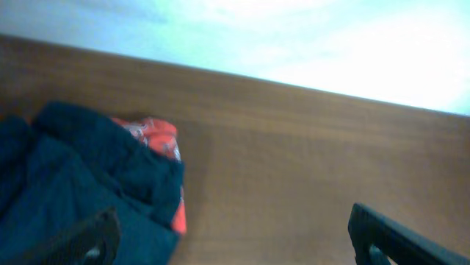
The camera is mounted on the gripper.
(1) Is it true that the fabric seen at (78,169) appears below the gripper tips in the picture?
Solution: No.
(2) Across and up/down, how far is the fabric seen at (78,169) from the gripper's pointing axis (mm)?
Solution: It's 200 mm to the left and 103 mm down in the gripper's frame.
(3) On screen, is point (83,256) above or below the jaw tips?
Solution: In the 2D image, point (83,256) is below the jaw tips.
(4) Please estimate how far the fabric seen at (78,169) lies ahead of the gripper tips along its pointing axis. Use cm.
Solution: 17.9 cm.
